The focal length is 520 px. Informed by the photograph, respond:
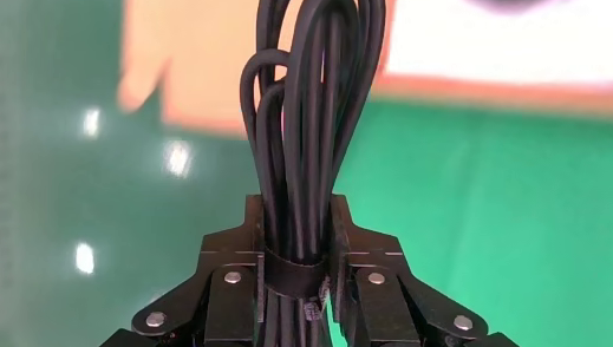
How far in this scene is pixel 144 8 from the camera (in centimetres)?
44.3

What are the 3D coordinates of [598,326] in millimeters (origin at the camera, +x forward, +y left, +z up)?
(284, -157, -83)

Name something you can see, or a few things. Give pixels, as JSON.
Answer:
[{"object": "data cable", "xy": [317, 80]}]

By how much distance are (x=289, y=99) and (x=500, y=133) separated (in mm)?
205

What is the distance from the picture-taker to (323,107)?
0.143 m

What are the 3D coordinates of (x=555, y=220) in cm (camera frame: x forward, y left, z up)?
(29.2, -13.7, -2.6)

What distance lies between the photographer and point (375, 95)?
0.355 m

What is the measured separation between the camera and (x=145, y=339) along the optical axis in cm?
9.9

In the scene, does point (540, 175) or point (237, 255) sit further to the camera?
point (540, 175)

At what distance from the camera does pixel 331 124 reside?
0.143 metres

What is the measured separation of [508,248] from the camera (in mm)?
310

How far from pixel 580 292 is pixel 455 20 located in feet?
0.556

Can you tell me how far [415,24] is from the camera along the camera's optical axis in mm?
332

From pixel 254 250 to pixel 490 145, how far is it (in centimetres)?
21.6

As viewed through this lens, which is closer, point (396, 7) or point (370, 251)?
point (370, 251)

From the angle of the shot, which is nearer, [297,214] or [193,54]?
[297,214]

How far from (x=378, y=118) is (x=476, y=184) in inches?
3.11

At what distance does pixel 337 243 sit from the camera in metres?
0.139
